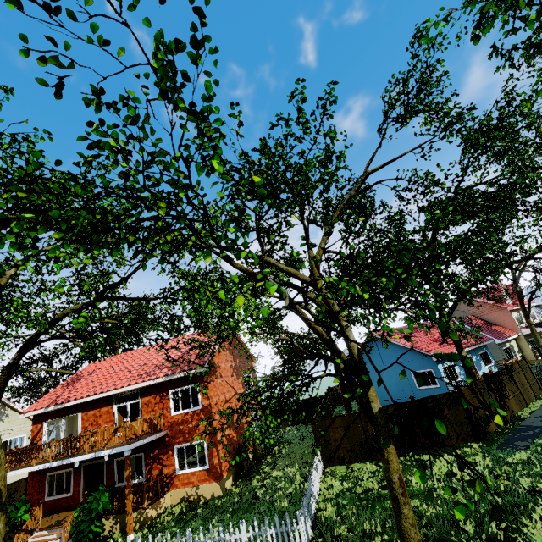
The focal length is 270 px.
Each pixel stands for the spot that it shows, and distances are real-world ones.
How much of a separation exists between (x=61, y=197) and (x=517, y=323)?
141 feet

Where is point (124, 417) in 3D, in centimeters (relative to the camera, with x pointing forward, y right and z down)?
(1780, -959, 965)

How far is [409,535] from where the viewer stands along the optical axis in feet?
22.7

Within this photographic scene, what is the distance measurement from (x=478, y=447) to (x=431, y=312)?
1377cm

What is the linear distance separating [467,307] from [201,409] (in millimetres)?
36169

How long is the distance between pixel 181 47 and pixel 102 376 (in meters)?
22.5

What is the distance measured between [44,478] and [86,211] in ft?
74.4

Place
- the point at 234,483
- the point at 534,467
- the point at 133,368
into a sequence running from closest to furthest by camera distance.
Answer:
the point at 534,467, the point at 234,483, the point at 133,368

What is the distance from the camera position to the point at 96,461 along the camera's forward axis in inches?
647

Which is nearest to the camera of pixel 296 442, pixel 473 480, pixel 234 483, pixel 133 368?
pixel 473 480

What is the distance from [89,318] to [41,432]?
61.7 ft

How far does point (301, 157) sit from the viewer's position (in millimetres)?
9305

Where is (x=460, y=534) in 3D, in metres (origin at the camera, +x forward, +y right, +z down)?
(7.58, 5.30, 7.38)

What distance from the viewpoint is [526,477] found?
973 centimetres

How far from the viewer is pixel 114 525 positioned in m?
13.2

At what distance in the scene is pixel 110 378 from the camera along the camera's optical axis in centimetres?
1859

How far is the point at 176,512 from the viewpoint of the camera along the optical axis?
13.5 m

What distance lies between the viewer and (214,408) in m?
16.3

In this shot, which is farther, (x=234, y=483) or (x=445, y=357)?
(x=234, y=483)

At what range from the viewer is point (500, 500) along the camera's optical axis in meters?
8.91

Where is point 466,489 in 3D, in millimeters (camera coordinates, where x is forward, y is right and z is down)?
(10008, 7209, 8053)

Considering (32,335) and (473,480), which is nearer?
(473,480)

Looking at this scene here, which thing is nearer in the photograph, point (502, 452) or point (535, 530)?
point (535, 530)
